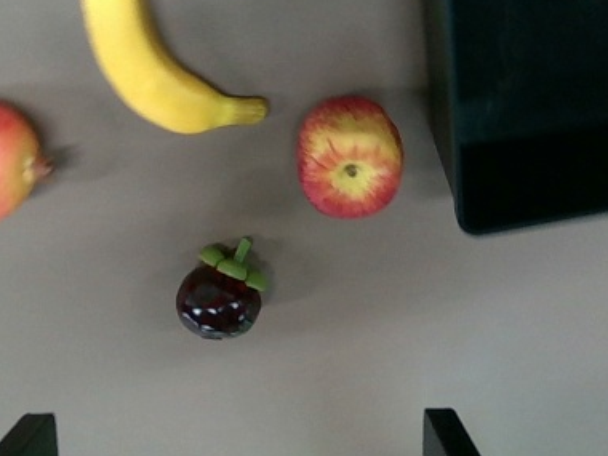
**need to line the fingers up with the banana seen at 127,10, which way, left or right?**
I'm going with left.

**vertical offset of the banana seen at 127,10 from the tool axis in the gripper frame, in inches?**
Move the gripper 5.8 in up.

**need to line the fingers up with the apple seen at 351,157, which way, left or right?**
I'm going with right.

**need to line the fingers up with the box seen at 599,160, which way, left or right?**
I'm going with right.

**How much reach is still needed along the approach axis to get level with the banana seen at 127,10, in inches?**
Still 8.0 in.

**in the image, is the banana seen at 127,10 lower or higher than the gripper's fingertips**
In the image, the banana seen at 127,10 appears higher than the gripper's fingertips.

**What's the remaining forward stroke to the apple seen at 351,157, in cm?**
About 21.1 cm, forward only.

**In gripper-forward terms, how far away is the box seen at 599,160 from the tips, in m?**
I'd say 0.231 m.

